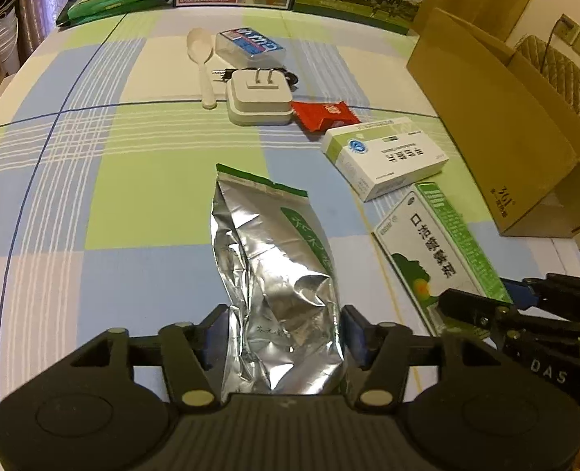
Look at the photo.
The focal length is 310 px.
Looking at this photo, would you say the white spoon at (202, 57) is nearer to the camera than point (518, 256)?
No.

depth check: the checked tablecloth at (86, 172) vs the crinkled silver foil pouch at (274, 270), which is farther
The checked tablecloth.

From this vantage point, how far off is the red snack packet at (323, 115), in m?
Around 0.280 m.

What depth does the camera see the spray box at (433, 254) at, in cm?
Around 19.2 cm.

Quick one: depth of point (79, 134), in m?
Around 0.234 m.

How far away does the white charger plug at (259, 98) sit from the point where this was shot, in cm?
Around 26.5 cm.

